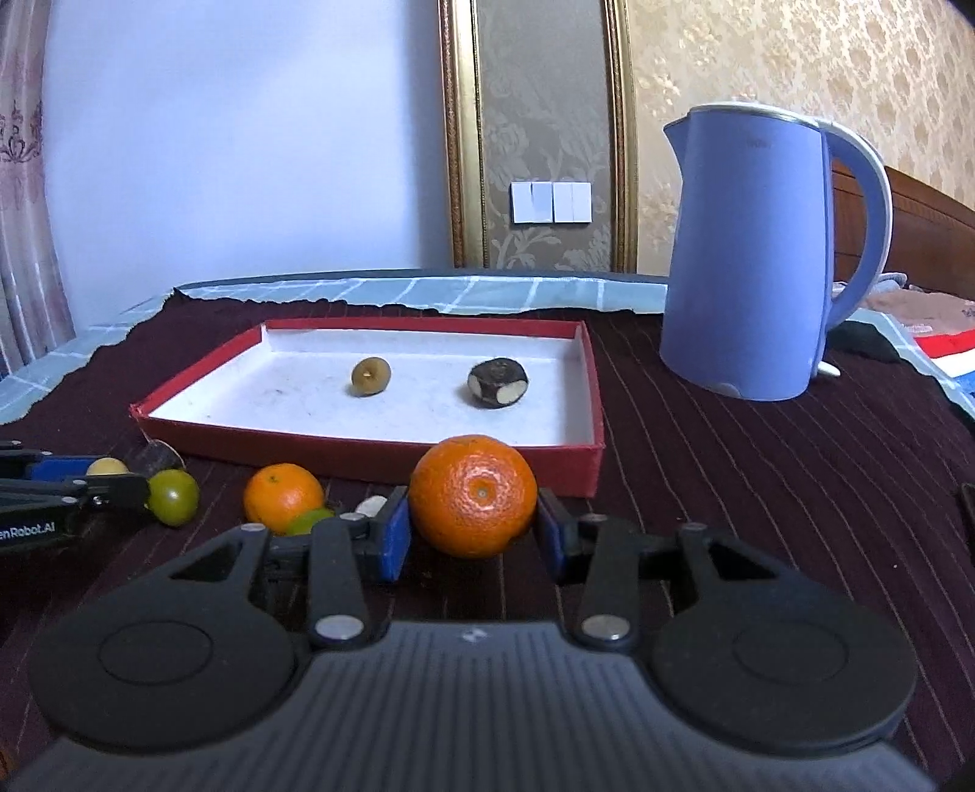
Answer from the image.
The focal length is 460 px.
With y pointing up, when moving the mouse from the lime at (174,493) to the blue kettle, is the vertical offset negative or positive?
positive
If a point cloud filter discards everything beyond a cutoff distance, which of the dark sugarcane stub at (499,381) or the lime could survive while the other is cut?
the lime
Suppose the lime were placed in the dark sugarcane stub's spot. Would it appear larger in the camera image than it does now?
no
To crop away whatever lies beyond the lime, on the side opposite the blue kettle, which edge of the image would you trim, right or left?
left
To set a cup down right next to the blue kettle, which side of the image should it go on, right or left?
right
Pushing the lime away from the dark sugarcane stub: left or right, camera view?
left
